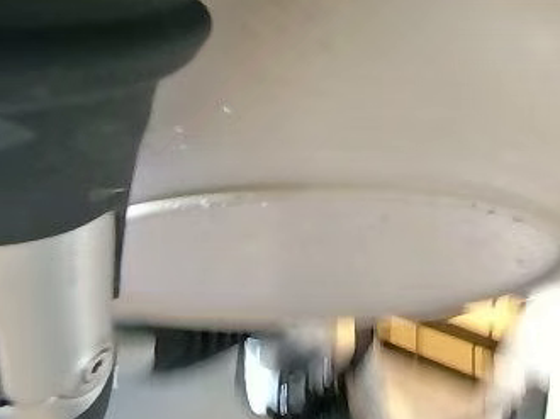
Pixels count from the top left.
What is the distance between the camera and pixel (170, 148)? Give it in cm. 11.6
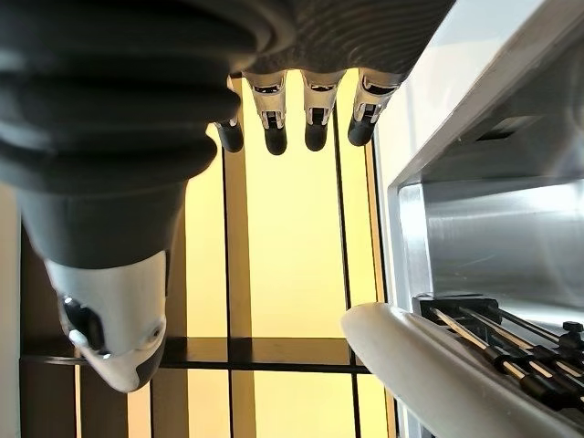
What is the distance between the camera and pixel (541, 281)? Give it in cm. 36.7
